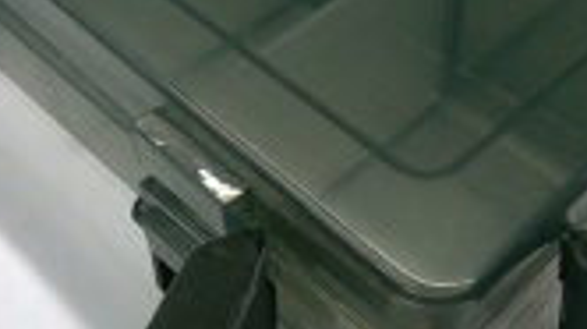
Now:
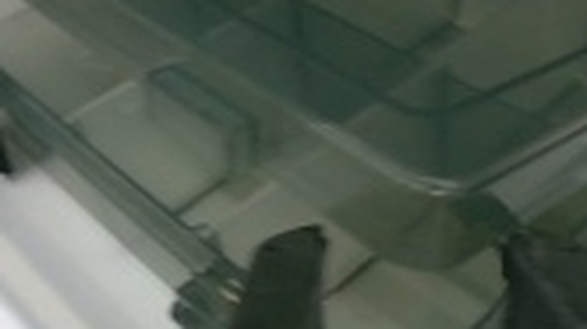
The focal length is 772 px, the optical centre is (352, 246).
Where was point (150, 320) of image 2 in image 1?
[104, 217]
